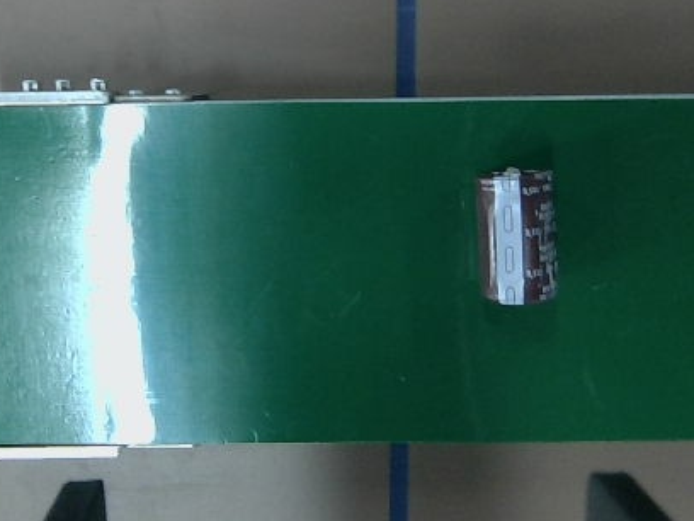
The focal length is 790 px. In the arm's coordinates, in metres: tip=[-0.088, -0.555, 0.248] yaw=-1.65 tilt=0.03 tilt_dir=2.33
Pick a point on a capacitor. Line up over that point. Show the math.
Capacitor: at (517, 225)
Going straight down, the gripper lands at: (316, 289)
Error right in the picture ~ 0.082 m
Error up in the picture ~ 0.030 m
Picture right, in the arm's axes = (cos(yaw), sin(yaw)) = (cos(-1.65), sin(-1.65)) = (-0.079, -0.997)
Picture up, in the arm's axes = (-sin(yaw), cos(yaw)) = (0.997, -0.079)
Move = error right * picture right + error up * picture up = 0.082 * (-0.079, -0.997) + 0.030 * (0.997, -0.079) = (0.023, -0.084) m
Goal = tip + move = (-0.088, -0.555) + (0.023, -0.084) = (-0.065, -0.639) m
Length of the move = sqrt(0.023**2 + (-0.084)**2) = 0.087 m
Lined up to begin with (within 0.02 m)? 0.087 >= 0.02, so no
